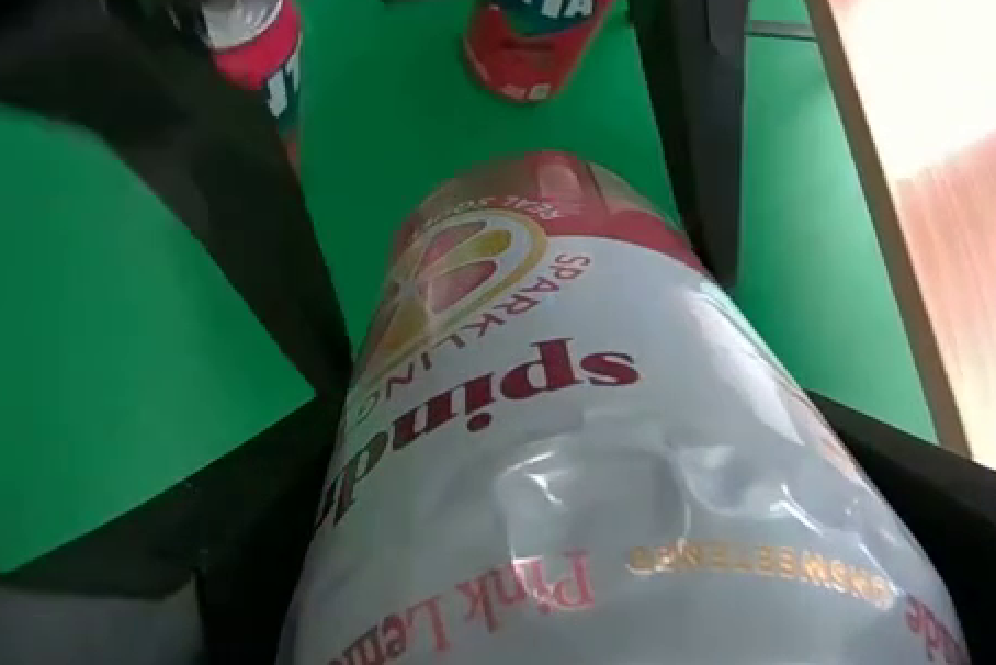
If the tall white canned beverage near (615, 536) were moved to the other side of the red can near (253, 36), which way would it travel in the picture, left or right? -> Left
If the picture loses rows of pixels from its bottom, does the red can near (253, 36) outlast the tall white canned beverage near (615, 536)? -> Yes
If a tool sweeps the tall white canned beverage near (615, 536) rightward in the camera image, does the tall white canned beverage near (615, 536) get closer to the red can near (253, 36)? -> No
